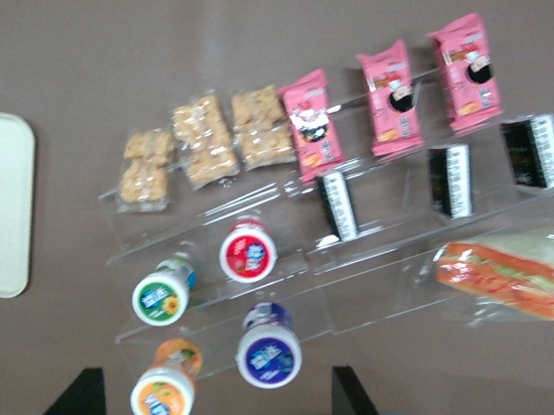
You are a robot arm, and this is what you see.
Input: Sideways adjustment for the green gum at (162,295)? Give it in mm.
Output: 78 to the left
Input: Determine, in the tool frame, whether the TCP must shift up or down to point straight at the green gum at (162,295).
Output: down
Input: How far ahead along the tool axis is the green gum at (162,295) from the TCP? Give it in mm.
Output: 245
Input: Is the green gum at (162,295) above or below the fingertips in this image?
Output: above
